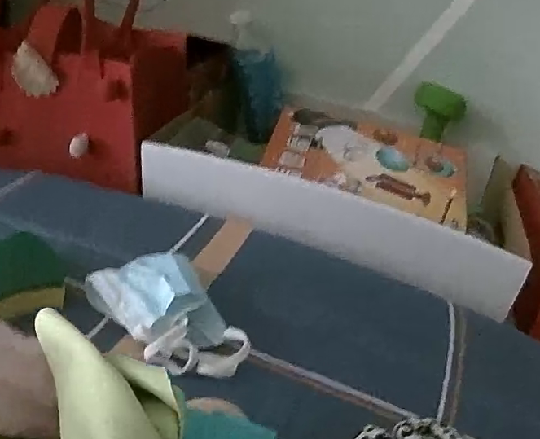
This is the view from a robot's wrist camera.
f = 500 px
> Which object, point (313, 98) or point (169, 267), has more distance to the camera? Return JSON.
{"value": "point (313, 98)"}
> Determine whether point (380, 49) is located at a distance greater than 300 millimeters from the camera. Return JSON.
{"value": true}
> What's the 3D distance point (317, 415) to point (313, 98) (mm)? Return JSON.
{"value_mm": 552}
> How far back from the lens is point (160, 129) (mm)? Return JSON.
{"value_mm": 549}
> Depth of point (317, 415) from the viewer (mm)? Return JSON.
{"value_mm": 287}
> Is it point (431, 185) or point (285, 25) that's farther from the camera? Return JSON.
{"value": "point (285, 25)"}
